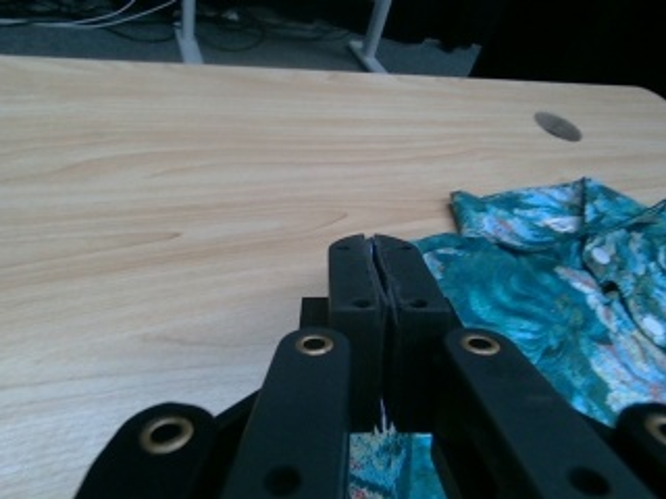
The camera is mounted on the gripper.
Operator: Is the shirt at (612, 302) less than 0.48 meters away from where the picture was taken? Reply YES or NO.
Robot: YES.
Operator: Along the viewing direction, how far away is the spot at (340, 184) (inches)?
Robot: 11.6 inches.
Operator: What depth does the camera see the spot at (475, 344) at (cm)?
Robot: 7.5 centimeters.
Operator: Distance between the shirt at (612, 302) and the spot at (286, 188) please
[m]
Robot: 0.210 meters.
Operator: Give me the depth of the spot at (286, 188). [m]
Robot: 0.279 meters.
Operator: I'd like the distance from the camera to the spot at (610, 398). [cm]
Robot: 23.0 centimeters.
